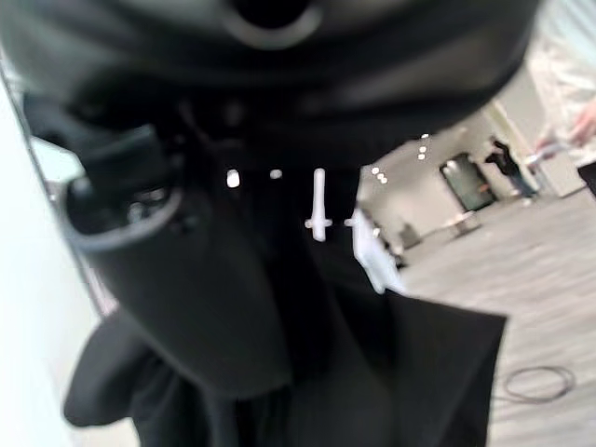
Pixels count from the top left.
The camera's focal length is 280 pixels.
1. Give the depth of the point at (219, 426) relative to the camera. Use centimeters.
Depth: 7.9 cm.
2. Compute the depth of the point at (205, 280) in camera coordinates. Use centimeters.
About 5.9 cm.
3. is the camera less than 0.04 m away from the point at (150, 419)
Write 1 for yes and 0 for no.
0
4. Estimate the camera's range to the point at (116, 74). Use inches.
It's about 1.9 in away.
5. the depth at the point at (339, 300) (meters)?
About 0.085 m from the camera.
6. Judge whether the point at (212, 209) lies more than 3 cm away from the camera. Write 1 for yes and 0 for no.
1
